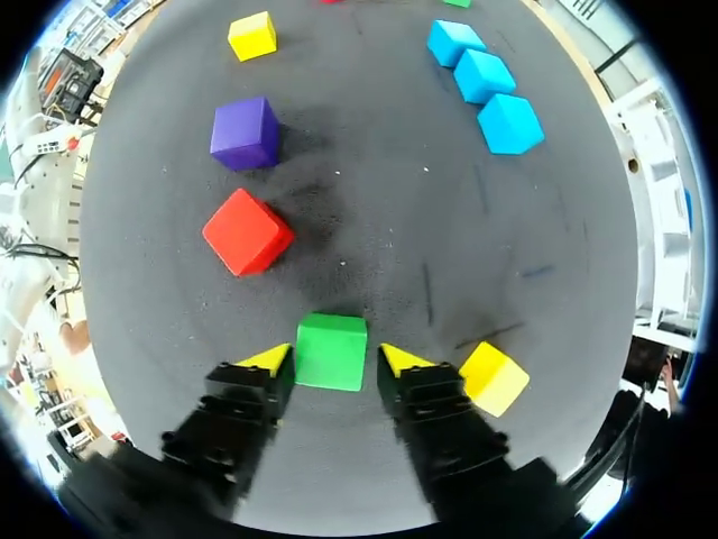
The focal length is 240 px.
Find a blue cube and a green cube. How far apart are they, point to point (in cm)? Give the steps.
Blue cube: pixel (509, 124), depth ≈ 9.2 cm
Green cube: pixel (330, 356), depth ≈ 9.5 cm
Gap in the image plane ≈ 15.4 cm
Depth gap = 9.5 - 9.2 = 0.3 cm
Distance = √(gap in the image plane² + depth gap²) = √(15.4² + 0.3²) = 15.4 cm
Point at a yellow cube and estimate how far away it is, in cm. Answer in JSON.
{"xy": [497, 381], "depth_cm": 9.1}
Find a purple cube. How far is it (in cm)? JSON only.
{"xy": [245, 134], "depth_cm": 9.7}
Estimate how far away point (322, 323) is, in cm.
10.3
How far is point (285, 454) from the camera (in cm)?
13.0
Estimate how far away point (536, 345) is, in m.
0.119
